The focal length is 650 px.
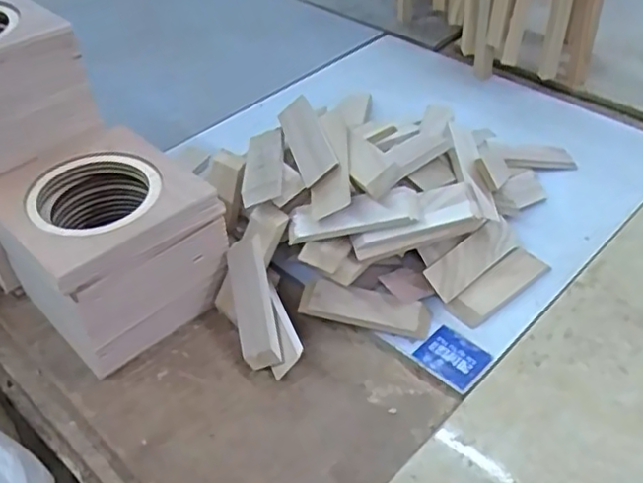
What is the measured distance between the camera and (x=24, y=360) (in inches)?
19.96

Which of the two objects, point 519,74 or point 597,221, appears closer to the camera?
point 597,221

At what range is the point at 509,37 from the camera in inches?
28.05

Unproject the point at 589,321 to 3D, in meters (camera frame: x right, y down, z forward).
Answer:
(0.204, 0.061, 0.496)

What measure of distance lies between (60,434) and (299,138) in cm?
29.4

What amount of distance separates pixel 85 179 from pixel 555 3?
0.504 metres

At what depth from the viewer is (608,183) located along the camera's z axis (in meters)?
0.619

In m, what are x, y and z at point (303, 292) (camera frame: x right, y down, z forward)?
(-0.014, 0.039, 0.504)

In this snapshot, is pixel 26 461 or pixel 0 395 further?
pixel 0 395

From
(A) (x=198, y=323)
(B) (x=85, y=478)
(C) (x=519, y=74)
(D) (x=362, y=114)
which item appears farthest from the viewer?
(C) (x=519, y=74)

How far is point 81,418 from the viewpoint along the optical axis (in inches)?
18.12

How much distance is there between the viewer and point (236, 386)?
18.58 inches

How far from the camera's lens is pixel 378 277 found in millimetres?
510

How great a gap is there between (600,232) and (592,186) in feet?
0.209

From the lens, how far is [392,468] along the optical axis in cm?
41.4

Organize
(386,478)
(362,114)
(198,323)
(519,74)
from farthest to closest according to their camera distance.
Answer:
(519,74) > (362,114) > (198,323) > (386,478)

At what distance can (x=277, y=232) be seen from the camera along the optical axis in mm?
481

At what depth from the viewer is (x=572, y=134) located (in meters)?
0.680

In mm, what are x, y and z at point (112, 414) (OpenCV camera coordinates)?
(-147, 122, 456)

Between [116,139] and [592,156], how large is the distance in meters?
0.457

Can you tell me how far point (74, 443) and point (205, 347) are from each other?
11.4 centimetres

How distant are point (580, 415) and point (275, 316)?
21.9cm

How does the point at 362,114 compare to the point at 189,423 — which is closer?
the point at 189,423
